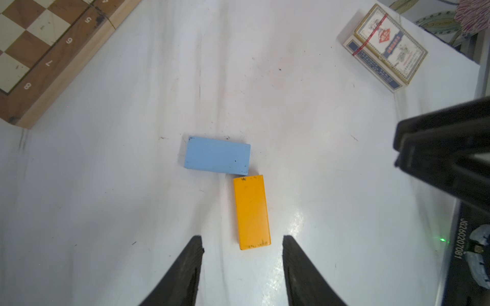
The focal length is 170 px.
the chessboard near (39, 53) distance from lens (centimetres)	15.1
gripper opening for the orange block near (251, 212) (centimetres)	2.9
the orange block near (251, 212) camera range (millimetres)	158
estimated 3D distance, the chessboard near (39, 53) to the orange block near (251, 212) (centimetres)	23.1
